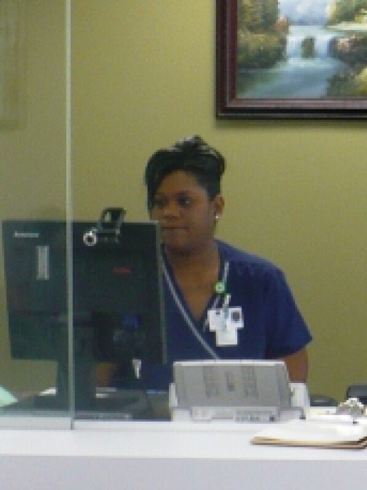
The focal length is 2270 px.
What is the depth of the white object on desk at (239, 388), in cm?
480.7
